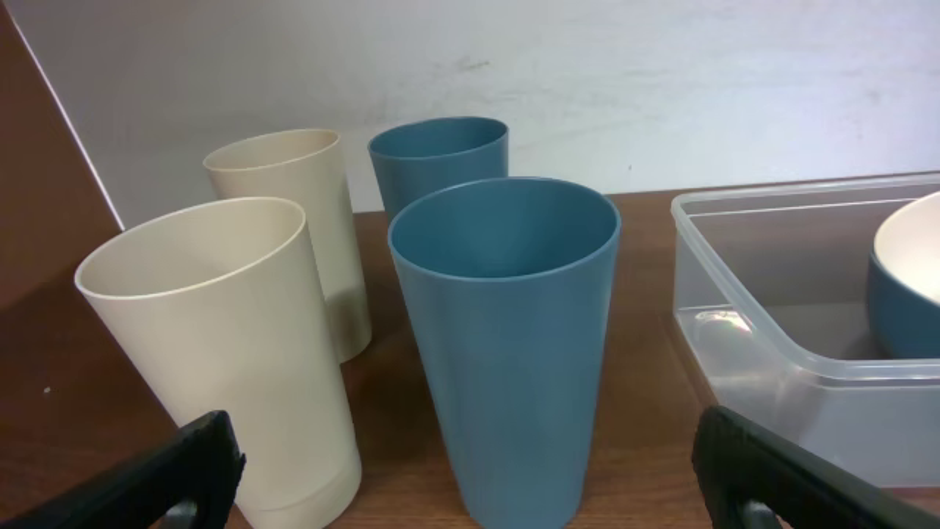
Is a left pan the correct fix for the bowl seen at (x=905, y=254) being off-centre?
No.
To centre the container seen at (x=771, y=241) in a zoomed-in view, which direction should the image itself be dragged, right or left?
Left.
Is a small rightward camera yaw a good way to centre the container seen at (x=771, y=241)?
Yes.
